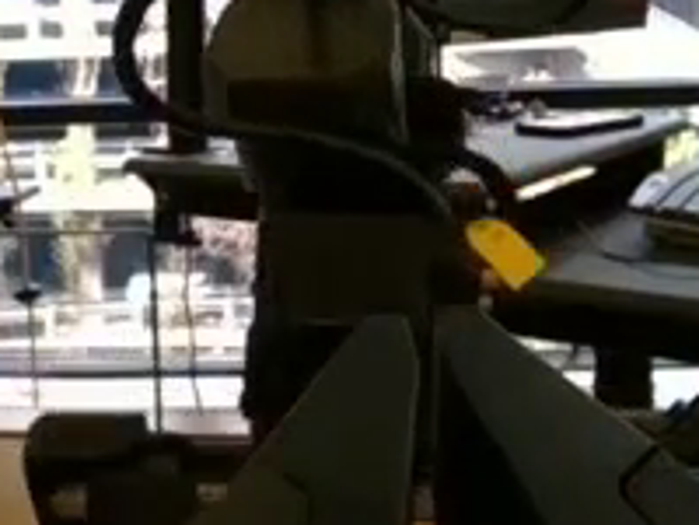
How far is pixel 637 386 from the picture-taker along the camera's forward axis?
37.45 inches

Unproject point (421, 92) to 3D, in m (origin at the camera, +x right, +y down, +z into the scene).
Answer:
(0.022, -0.054, 0.357)

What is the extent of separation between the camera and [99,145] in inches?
129.95

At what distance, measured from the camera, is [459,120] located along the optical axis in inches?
14.42

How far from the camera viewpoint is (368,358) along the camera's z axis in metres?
0.09

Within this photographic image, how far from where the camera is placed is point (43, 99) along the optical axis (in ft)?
10.85

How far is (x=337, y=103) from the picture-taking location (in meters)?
0.34

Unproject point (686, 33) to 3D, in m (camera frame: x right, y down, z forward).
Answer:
(0.994, -0.682, 3.355)

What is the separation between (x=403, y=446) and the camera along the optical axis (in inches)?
3.04

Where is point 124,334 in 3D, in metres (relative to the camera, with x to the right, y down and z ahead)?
(-0.655, 0.202, 3.267)

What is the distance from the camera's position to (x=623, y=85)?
334.1 cm

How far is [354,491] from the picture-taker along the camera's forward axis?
7.0 cm
